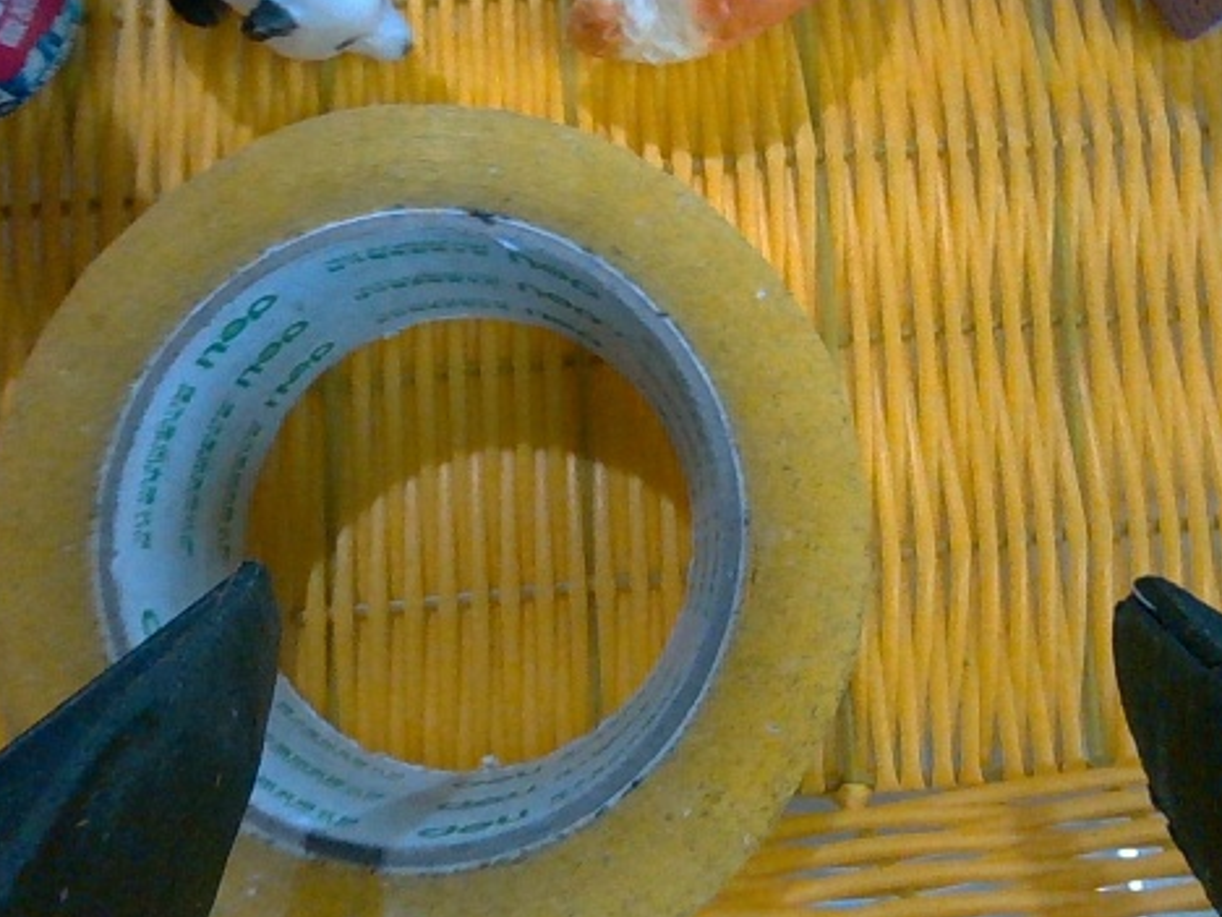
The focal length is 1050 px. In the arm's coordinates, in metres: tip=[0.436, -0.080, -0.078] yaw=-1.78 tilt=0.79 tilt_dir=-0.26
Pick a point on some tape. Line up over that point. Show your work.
Tape: at (802, 534)
Spot straight below the gripper: (611, 630)
Offset right in the picture: about 0.018 m
Offset up in the picture: about 0.010 m
Picture right, in the arm's axes = (cos(yaw), sin(yaw)) = (cos(-1.78), sin(-1.78)) = (-0.208, -0.978)
Picture up, in the arm's axes = (-sin(yaw), cos(yaw)) = (0.978, -0.208)
Move = offset right * picture right + offset up * picture up = 0.018 * (-0.208, -0.978) + 0.010 * (0.978, -0.208) = (0.006, -0.020) m
Target = tip + move = (0.436, -0.080) + (0.006, -0.020) = (0.442, -0.100) m
Distance to move = sqrt(0.006^2 + (-0.020)^2) = 0.021 m
Lined up to begin with (within 0.02 m)? 0.021 >= 0.02, so no
